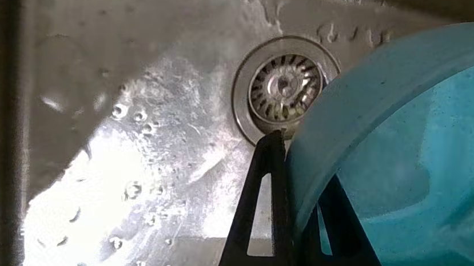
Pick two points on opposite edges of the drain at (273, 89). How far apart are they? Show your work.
Physical size ~ 10.5 cm
Edge pixels: (243, 132), (310, 41)
Size in pixels = sqrt((310 - 243)**2 + (132 - 41)**2) = 113 px
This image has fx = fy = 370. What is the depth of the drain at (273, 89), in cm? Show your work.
Depth = focal length * physical size / size in pixels = 370 * 10.5 / 113 = 34.4 cm
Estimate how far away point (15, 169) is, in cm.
29.8
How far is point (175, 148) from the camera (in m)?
0.34
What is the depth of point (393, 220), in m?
0.17
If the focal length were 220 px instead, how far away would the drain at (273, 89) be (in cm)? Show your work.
Depth = focal length * physical size / size in pixels = 220 * 10.5 / 113 = 20.4 cm
